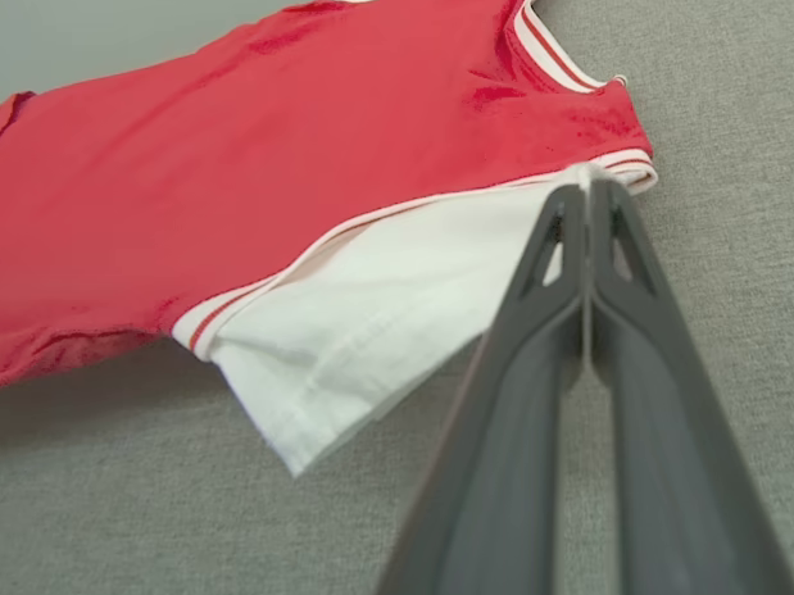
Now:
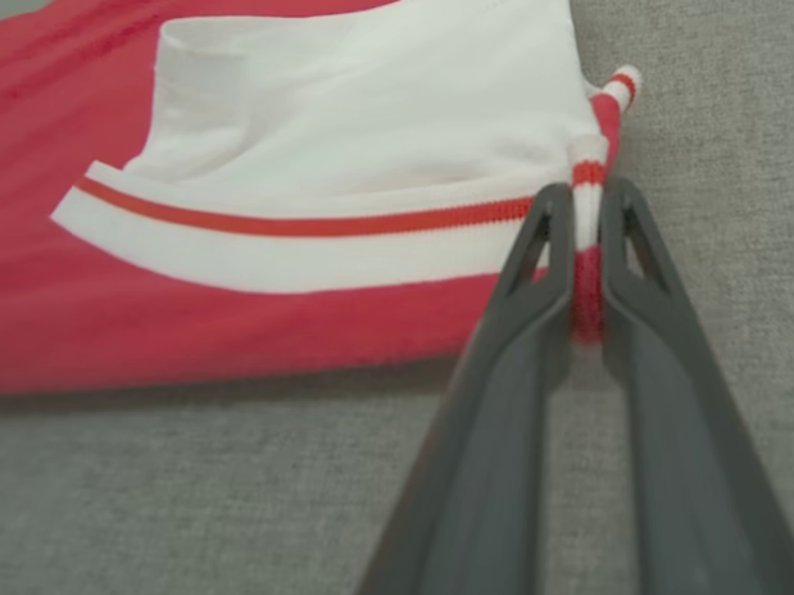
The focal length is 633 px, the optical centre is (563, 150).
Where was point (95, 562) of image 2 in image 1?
hidden
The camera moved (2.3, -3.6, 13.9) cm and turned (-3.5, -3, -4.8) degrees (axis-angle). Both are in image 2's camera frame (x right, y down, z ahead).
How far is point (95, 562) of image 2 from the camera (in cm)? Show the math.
Same point in image 1: hidden, so can't triangulate
Depth by eye ≈ 11.8 cm
